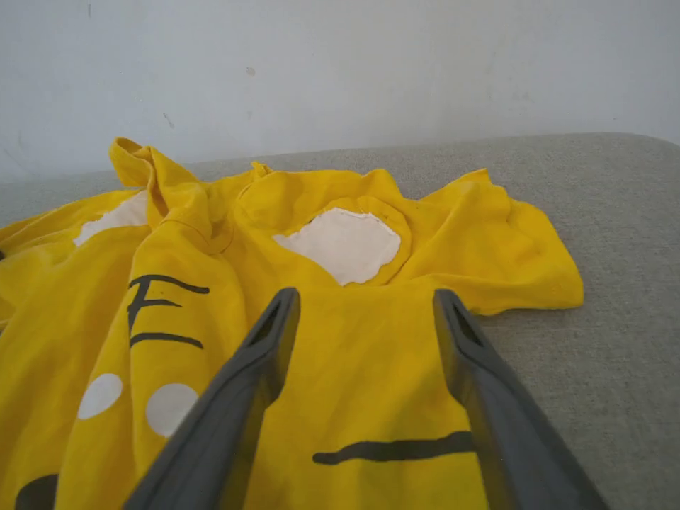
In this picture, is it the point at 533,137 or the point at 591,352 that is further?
the point at 533,137

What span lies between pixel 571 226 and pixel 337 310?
165 millimetres

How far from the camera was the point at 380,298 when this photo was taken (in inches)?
6.02

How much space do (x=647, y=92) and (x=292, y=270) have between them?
1.455ft

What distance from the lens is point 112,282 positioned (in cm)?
19.3

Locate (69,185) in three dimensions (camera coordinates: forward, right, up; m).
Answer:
(0.353, -0.263, 0.067)

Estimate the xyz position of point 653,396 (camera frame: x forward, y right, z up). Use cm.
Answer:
(13.3, 13.0, -5.9)

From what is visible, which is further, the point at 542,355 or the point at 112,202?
the point at 112,202

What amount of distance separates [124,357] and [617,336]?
8.67 inches

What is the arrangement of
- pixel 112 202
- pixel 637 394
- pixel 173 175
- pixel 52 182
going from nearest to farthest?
1. pixel 637 394
2. pixel 173 175
3. pixel 112 202
4. pixel 52 182

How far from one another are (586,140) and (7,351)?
0.423 meters

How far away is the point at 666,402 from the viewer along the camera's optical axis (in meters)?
0.130

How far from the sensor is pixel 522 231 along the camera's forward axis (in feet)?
0.677

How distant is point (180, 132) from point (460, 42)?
1.139 feet

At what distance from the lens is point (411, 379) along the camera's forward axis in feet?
0.419

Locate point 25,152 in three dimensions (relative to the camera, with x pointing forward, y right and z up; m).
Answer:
(0.501, -0.437, 0.142)

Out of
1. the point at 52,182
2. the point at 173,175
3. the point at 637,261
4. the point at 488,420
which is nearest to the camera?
the point at 488,420

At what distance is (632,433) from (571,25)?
0.372 meters

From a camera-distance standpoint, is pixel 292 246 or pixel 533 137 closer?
pixel 292 246

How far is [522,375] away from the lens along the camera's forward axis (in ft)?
0.482

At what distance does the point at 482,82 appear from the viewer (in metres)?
0.369

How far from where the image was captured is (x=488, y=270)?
0.183m

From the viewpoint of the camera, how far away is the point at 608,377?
14.1cm
